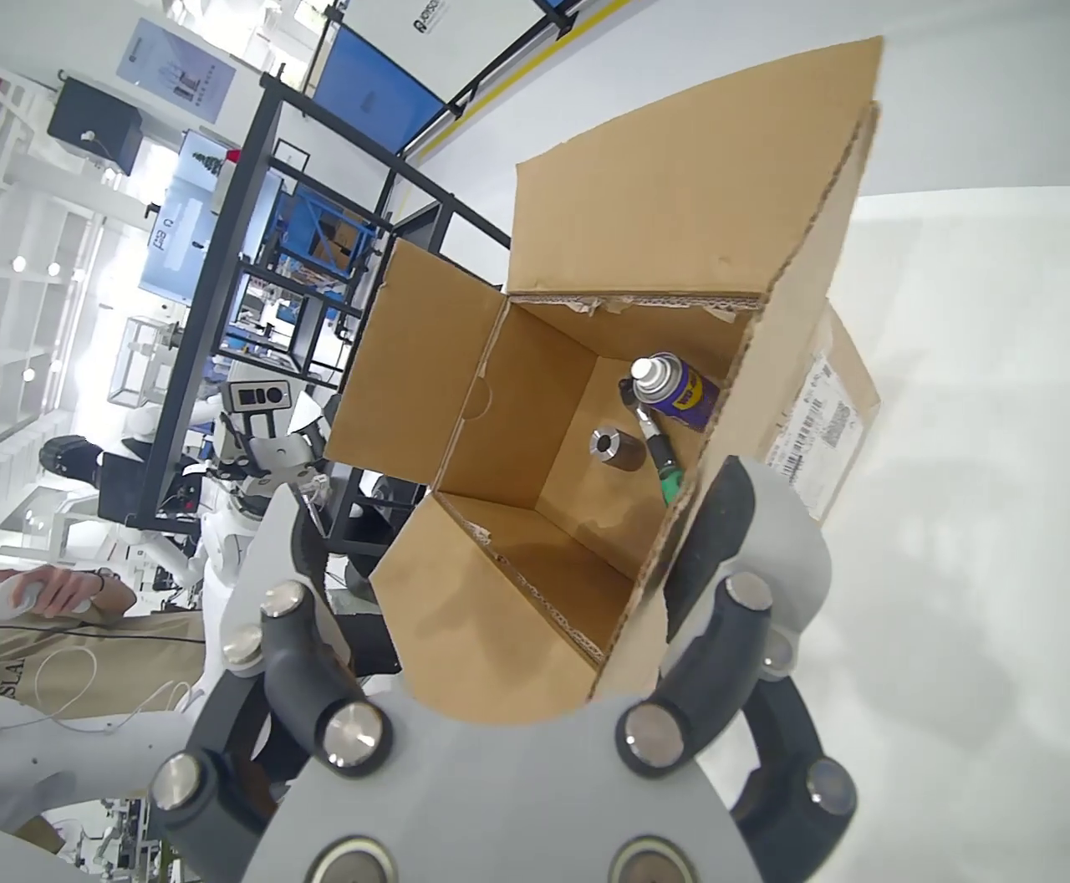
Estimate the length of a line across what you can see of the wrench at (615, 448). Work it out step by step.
Actual span ~ 6.0 cm
Endpoints: (591, 436), (643, 462)
Span in pixels = sqrt((643 - 591)**2 + (462 - 436)**2) = 58 px
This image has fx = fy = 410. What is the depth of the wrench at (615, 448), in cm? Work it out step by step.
Distance = focal length * actual span / span in pixels = 410 * 6.0 / 58 = 42.4 cm
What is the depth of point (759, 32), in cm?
120.7
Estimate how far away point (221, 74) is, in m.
2.52
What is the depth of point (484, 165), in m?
2.45
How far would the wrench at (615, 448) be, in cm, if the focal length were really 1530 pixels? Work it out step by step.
Distance = focal length * actual span / span in pixels = 1530 * 6.0 / 58 = 158.3 cm
